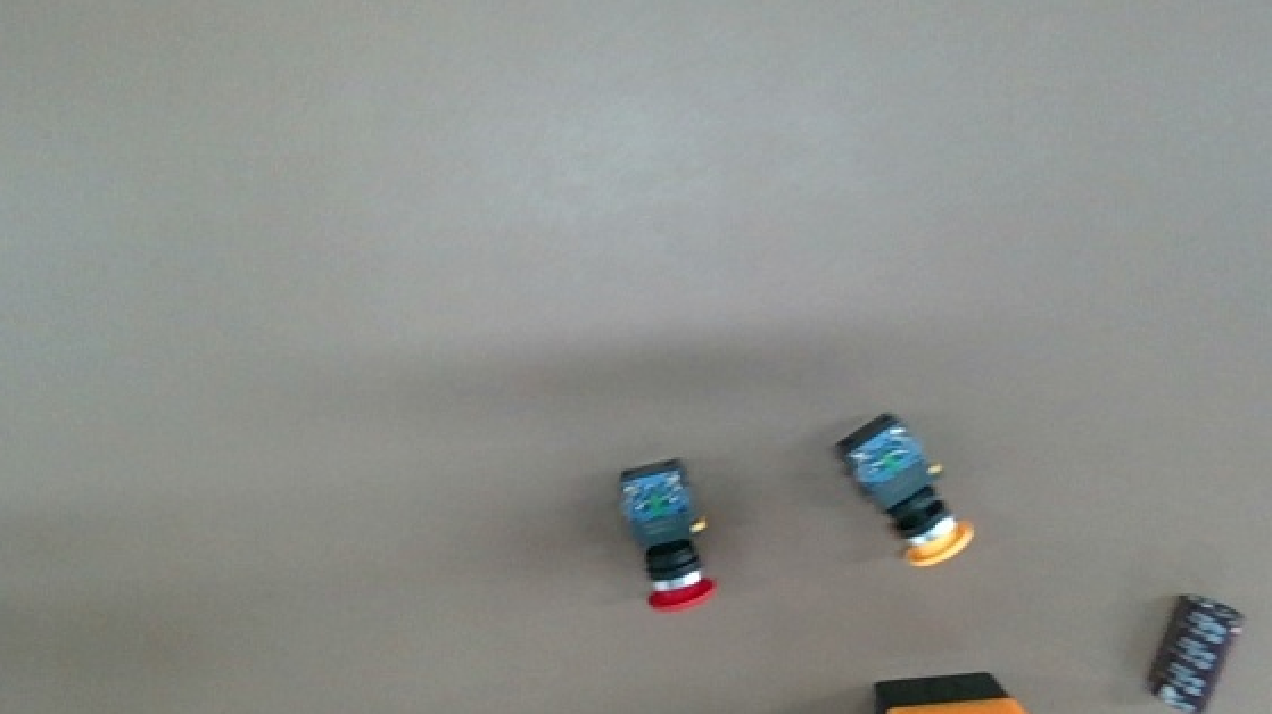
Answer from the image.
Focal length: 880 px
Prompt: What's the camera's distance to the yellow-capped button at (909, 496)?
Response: around 46.9 cm

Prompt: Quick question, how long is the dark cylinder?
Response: around 6.7 cm

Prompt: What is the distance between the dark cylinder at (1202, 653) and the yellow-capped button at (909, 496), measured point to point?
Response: around 19.6 cm

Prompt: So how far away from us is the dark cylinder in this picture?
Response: around 49.1 cm

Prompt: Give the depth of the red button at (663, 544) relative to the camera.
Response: around 47.7 cm

